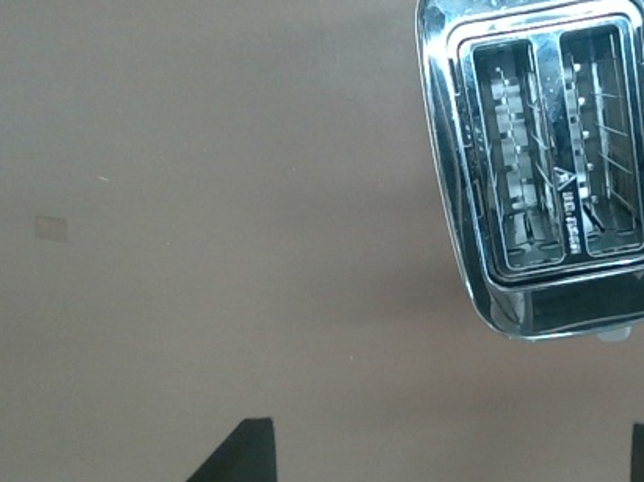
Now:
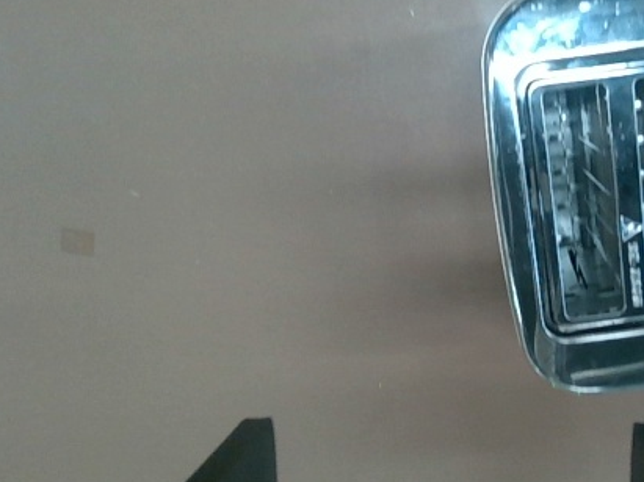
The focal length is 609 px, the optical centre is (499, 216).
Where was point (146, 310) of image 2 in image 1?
[121, 293]
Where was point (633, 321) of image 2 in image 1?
[572, 268]
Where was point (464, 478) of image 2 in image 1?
[438, 445]
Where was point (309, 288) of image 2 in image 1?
[278, 265]
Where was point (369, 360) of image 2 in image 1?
[339, 333]
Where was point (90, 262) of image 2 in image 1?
[63, 247]
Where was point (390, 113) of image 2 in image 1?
[348, 90]
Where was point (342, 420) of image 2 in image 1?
[316, 392]
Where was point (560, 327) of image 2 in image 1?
[503, 277]
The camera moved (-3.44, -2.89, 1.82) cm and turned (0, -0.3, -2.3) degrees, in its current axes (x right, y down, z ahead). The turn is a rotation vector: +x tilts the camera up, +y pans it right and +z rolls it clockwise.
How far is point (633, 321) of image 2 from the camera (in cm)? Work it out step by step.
Match in image 1: (572, 268)
Lens distortion: small
With the camera's turn undone = (572, 268) rotated by (0, 0.3, 2.3) degrees = (573, 271)
Disparity in x = 573 - 633 = -60 px
Pixels from centre = 573 - 499 = 74 px
Depth = (focal length * move right - pixels from centre * move ahead) / disparity = (609 * (-3.44) - 74 * 1.82) / (-60) = (-2094.96 - 134.68) / (-60) = -2229.64 / (-60) = 37.2 cm
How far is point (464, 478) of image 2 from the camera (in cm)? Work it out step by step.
Match in image 1: (438, 445)
Lens distortion: small
With the camera's turn undone = (438, 445) rotated by (0, 0.3, 2.3) degrees = (432, 442)
Disparity in y = 442 - 478 = -36 px
Pixels from centre = 442 - 216 = 226 px
Depth = (focal length * move down - pixels from centre * move ahead) / disparity = (609 * (-2.89) - 226 * 1.82) / (-36) = (-1760.01 - 411.32) / (-36) = -2171.33 / (-36) = 60.3 cm
